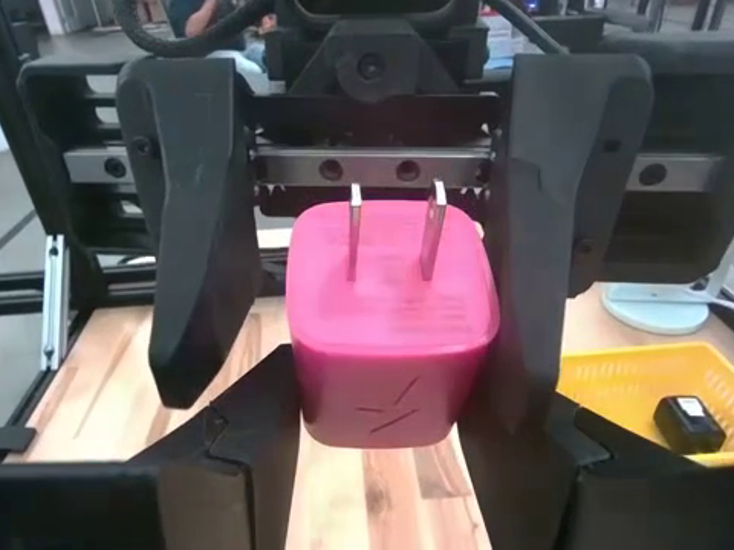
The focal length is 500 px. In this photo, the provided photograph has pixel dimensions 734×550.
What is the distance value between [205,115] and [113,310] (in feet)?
1.896

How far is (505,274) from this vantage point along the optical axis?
80 millimetres

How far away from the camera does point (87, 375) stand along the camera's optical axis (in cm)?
50.6

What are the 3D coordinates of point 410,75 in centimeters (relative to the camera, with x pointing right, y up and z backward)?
(1.1, 5.0, -12.7)

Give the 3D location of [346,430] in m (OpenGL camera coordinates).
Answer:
(-0.004, -0.029, -0.093)

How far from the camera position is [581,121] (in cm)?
10.1

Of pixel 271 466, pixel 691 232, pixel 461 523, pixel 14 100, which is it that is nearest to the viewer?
pixel 271 466

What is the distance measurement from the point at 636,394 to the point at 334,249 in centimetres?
46.1

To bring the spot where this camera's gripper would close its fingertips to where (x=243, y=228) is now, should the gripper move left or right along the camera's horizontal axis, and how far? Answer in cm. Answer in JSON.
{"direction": "left", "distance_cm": 3.1}

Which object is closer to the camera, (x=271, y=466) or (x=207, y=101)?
(x=271, y=466)

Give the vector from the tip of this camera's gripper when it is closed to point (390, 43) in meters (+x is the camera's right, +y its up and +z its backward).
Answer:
(0.003, 0.076, -0.014)

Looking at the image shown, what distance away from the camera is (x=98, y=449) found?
42.7 cm

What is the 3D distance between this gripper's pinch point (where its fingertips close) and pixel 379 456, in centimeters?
33.9

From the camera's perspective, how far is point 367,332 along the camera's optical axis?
75mm

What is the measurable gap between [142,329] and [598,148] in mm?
563

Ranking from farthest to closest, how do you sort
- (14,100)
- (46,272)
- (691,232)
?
(46,272)
(14,100)
(691,232)

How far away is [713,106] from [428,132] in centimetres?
6.4

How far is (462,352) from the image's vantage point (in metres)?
0.074

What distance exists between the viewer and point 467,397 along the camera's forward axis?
9.2 centimetres

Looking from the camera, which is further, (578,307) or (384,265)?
(578,307)

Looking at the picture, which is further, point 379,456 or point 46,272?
point 46,272

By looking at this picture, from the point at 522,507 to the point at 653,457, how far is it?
2.1cm

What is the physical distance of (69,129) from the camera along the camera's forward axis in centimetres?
13.5

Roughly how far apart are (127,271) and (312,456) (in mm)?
384

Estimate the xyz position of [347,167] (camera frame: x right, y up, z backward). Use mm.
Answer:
(-5, 28, -129)

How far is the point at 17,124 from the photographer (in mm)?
471

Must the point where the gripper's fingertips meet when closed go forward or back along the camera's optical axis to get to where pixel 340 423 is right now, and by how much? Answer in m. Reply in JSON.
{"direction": "back", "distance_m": 0.018}
